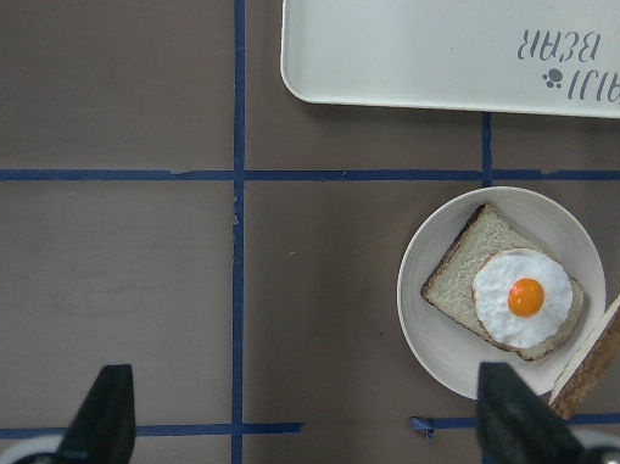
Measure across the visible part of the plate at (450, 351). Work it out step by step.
True size ~ 19.5 cm
Edge pixels: (435, 378), (558, 205)
Apparent size = sqrt((558 - 435)**2 + (378 - 205)**2) = 212 px
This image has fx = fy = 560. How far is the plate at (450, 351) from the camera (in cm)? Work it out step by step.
Depth = focal length * true size / apparent size = 560 * 19.5 / 212 = 51.5 cm
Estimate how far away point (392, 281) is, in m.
0.54
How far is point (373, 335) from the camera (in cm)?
53.5
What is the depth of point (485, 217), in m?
0.53
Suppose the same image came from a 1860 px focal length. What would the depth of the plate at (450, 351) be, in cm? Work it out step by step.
Depth = focal length * true size / apparent size = 1860 * 19.5 / 212 = 171.1 cm
